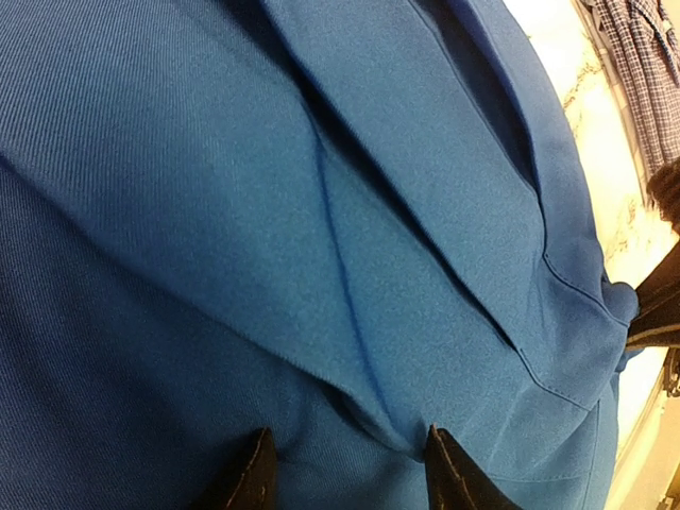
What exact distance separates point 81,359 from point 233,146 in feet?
0.202

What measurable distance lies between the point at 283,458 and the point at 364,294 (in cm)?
5.3

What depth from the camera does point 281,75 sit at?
8.9 cm

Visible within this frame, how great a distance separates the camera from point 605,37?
0.216 metres

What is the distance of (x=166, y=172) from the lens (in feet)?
0.233

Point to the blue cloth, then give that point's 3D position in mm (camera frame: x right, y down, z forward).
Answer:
[351, 267], at (1, 1, 101)

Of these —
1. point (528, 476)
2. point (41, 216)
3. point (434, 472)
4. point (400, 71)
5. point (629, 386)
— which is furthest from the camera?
point (629, 386)

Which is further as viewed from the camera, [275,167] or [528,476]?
[528,476]

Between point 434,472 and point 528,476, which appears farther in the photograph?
point 528,476

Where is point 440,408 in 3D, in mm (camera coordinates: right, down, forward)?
(31, 48, 109)

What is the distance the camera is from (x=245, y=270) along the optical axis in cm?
8.1

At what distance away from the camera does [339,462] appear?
0.097m

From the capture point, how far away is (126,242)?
6.8 centimetres

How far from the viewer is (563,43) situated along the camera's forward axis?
0.195 m

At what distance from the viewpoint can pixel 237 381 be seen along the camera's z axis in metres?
0.085

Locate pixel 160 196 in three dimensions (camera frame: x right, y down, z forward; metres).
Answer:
(-0.041, -0.015, 0.071)

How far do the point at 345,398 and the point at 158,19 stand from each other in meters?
0.113

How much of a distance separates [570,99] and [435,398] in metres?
0.209
